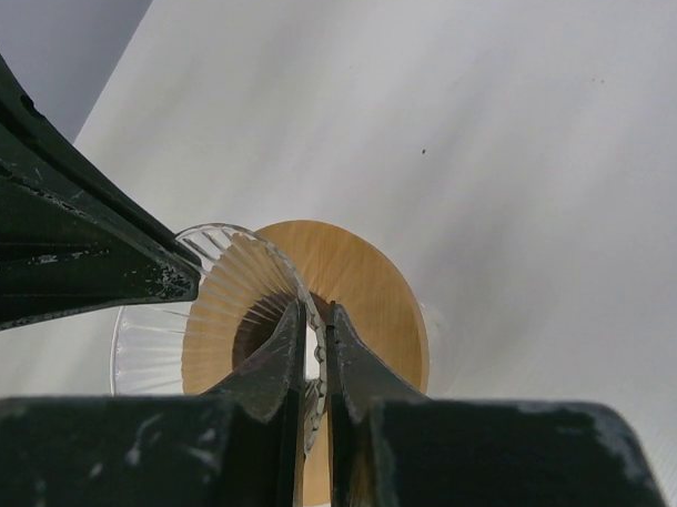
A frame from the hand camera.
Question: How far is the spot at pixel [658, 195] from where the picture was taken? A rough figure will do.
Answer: 0.25 m

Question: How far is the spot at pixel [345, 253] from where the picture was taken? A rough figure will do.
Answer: 0.18 m

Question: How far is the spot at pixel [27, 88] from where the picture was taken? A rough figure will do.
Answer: 0.54 m

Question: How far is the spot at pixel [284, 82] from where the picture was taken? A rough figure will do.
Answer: 0.39 m

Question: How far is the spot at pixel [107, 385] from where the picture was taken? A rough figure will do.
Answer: 0.41 m

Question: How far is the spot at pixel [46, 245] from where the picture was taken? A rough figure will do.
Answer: 0.13 m

